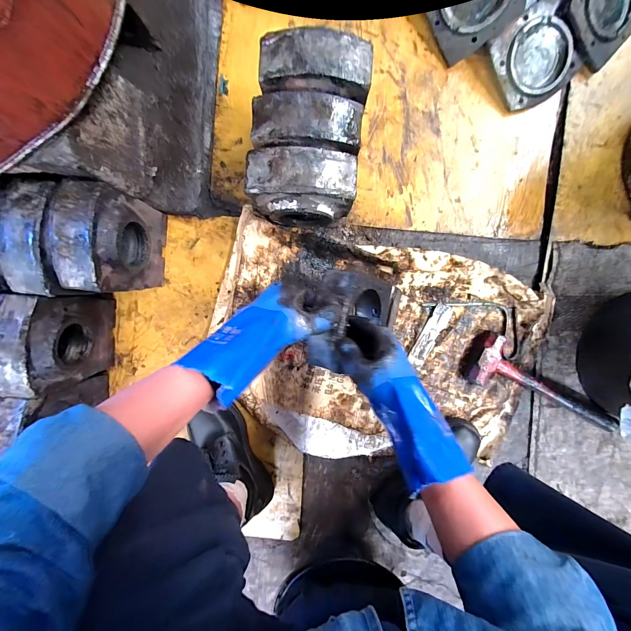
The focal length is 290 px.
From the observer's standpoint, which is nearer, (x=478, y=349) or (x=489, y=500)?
(x=489, y=500)

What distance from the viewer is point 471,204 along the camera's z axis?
1.875 feet

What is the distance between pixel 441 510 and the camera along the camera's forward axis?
300 millimetres

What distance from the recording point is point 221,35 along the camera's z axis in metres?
0.552

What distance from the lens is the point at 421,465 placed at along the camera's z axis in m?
0.284

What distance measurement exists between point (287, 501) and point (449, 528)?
0.411 m

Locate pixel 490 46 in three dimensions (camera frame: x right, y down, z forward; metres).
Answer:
(0.319, -0.489, 0.533)

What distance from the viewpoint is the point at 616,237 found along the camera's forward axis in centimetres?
55.1

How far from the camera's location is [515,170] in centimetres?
56.8

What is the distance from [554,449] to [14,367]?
0.947m

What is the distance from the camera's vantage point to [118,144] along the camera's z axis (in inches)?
18.17

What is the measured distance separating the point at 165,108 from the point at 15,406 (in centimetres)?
55.6

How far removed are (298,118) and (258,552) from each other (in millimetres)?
825

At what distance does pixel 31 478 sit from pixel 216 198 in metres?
0.493

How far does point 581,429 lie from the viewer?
57.8 cm

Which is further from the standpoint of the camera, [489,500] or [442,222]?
[442,222]

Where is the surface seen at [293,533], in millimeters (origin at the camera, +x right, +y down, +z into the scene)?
(-47, 460, 616)

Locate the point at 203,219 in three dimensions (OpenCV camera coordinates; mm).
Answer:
(-216, -186, 567)

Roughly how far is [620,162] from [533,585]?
71.3 centimetres

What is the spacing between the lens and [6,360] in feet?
1.354
